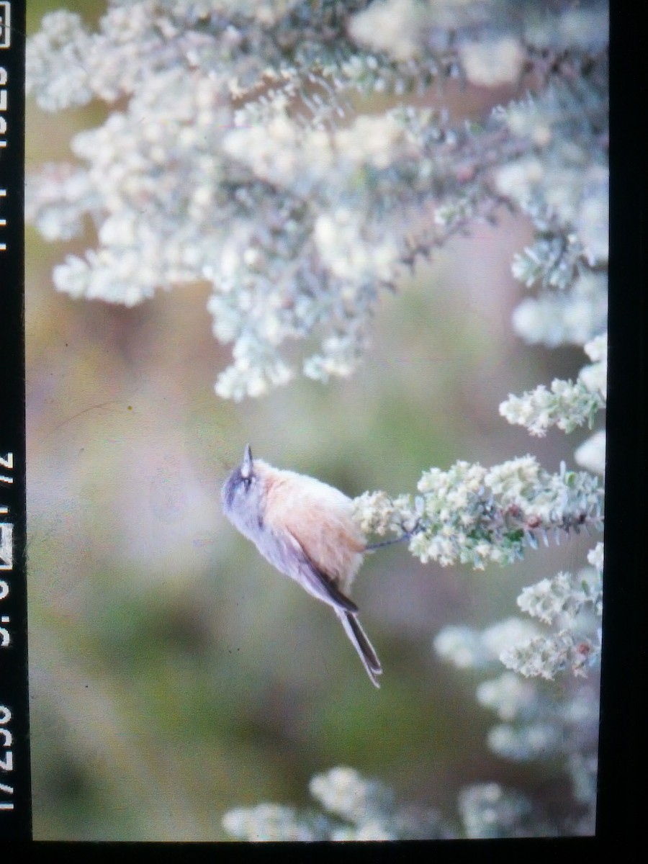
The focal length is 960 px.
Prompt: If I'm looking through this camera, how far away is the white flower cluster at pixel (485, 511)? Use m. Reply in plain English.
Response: In camera coordinates, the white flower cluster at pixel (485, 511) has a depth of 0.410 metres.

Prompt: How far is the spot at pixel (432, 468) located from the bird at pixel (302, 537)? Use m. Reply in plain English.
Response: Straight-line distance, the spot at pixel (432, 468) to the bird at pixel (302, 537): 0.063 metres.

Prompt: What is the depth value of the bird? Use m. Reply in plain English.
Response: In camera coordinates, the bird has a depth of 0.407 metres.

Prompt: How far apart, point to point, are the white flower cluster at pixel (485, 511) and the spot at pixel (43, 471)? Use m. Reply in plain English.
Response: distance from the white flower cluster at pixel (485, 511) to the spot at pixel (43, 471) is roughly 0.190 metres

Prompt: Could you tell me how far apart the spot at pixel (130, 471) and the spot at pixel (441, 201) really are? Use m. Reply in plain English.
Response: From the spot at pixel (130, 471) to the spot at pixel (441, 201) it is 0.175 metres.

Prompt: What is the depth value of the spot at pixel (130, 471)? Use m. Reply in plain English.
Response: The spot at pixel (130, 471) appears at a camera distance of 0.410 metres.

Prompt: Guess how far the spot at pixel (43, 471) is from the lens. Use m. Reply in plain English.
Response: The spot at pixel (43, 471) lies at roughly 0.409 metres from the camera.

